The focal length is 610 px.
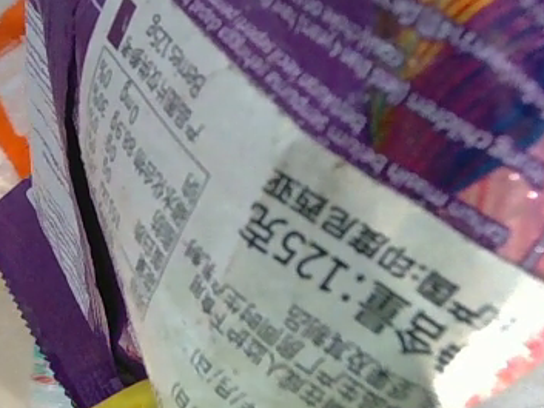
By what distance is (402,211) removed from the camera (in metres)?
0.050

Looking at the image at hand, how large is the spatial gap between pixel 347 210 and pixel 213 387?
22mm

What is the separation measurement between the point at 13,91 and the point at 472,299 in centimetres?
36.7

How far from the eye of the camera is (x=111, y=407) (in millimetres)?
80

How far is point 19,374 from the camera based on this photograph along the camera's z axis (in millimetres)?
382

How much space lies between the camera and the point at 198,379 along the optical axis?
0.060 metres

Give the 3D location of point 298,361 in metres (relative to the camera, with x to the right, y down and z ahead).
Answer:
(0.002, 0.014, 0.054)

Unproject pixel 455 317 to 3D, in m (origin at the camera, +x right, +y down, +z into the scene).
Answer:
(0.014, 0.009, 0.050)

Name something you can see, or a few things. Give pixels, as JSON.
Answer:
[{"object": "purple packet", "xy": [241, 130]}]

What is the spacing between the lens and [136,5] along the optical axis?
64mm

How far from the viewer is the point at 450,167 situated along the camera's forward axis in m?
0.049

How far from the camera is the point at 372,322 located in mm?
52

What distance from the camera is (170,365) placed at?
6.3 centimetres
